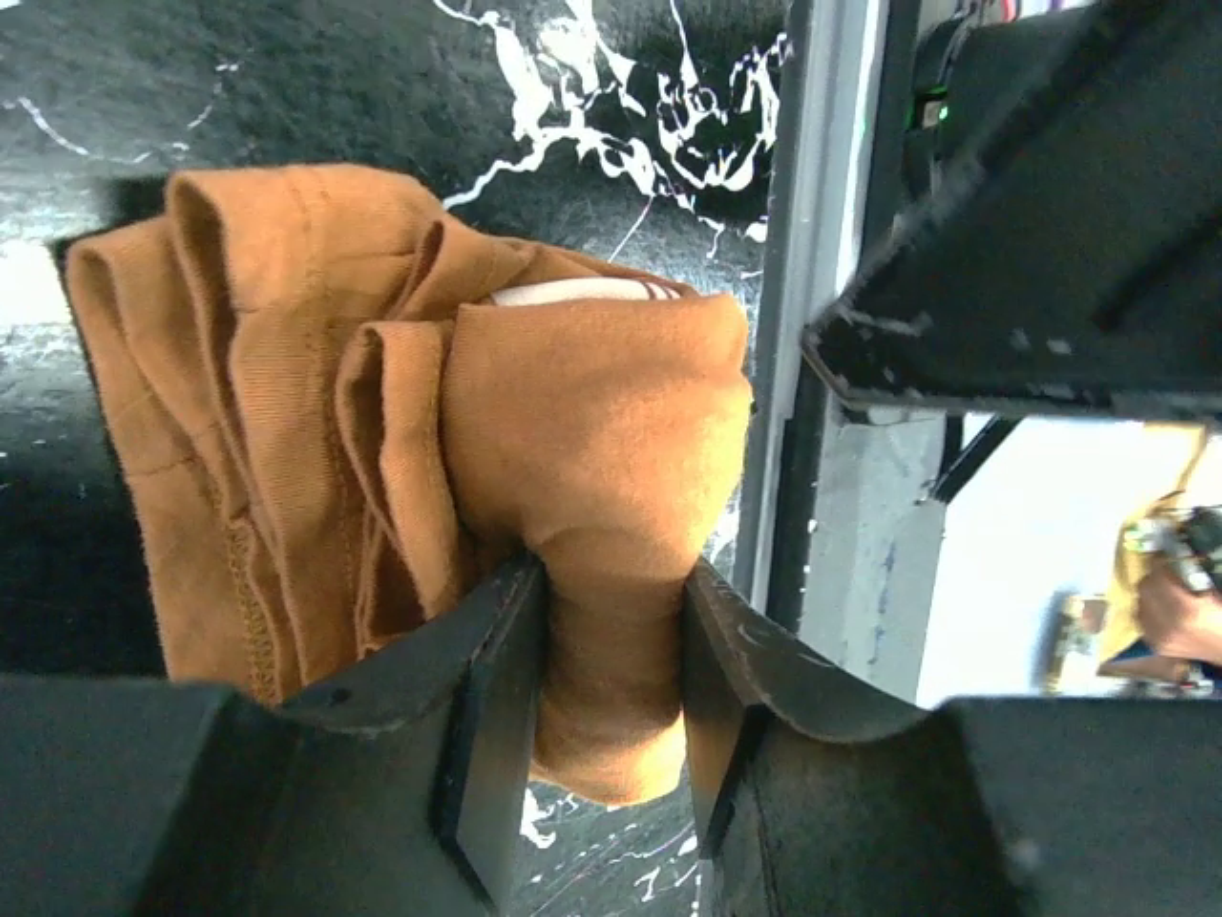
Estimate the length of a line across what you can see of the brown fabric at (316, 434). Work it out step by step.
True size ≈ 9.0 cm
Endpoints: (95, 370), (701, 546)
Size in pixels = √((701 - 95)² + (546 - 370)²) = 631 px
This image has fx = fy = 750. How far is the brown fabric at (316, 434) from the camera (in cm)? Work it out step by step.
Distance from the camera = focal length × true size / size in pixels = 750 × 9.0 / 631 = 10.7 cm
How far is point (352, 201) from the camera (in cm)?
10.4
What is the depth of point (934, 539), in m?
0.33
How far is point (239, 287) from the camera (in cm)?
9.2
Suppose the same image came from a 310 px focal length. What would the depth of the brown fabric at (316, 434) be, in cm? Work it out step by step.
Distance from the camera = focal length × true size / size in pixels = 310 × 9.0 / 631 = 4.4 cm
